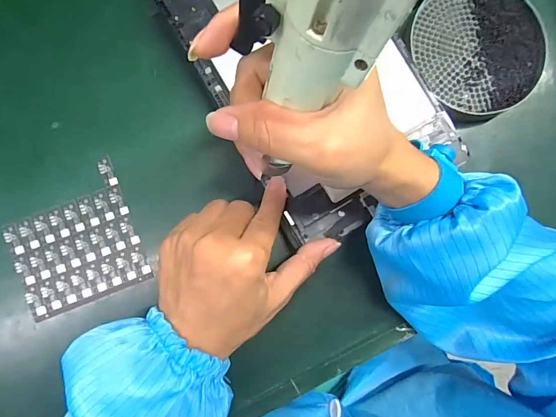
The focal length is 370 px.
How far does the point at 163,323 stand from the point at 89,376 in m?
0.049

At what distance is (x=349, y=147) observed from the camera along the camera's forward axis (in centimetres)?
16.1

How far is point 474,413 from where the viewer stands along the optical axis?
294mm

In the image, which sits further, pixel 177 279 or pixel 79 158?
pixel 79 158

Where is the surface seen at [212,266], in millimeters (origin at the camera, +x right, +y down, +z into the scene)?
(-38, 34, 215)

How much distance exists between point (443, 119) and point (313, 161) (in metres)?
0.175

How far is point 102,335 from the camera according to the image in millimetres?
229

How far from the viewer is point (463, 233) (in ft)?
0.631

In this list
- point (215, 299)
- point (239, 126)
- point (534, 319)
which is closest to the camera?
point (239, 126)

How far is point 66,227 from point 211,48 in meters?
0.205

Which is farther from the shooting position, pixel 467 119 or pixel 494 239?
pixel 467 119

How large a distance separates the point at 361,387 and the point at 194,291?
23.6cm

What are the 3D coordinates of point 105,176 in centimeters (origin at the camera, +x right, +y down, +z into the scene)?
(-13.7, -2.5, 29.0)

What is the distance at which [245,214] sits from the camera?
25.1 cm

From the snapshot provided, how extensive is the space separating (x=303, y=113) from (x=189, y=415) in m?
0.185

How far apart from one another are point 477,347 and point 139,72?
34.2 centimetres

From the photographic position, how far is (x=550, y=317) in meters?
0.242

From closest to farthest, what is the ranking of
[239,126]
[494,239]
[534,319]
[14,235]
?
[239,126] → [494,239] → [534,319] → [14,235]

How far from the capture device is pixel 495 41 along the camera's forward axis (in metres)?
0.309

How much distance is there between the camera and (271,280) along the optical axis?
0.248 m

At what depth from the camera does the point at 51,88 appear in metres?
0.299

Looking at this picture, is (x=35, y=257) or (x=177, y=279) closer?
(x=177, y=279)

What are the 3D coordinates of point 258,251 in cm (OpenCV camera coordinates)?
(-1.2, 2.6, 22.0)
